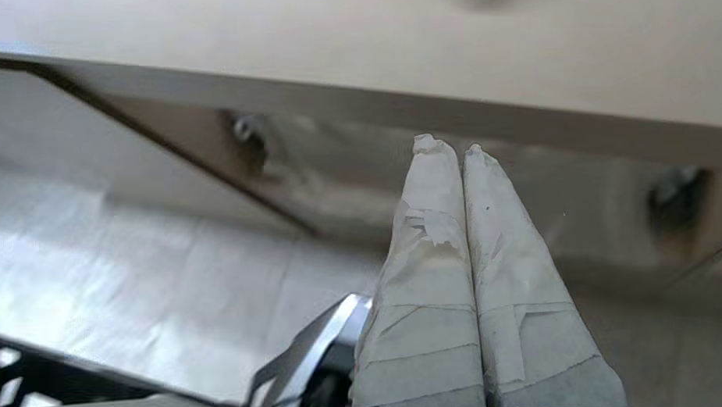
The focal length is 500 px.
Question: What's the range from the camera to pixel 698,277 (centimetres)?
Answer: Pixel 698,277 sits about 72 centimetres away.

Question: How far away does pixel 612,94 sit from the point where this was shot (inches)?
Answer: Pixel 612,94 sits about 14 inches away.

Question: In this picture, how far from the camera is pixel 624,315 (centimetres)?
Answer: That's 110 centimetres.

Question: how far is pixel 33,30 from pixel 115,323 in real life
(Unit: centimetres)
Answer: approx 113 centimetres

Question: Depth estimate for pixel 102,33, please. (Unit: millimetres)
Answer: 584 millimetres or so.

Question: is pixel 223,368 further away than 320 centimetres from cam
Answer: no

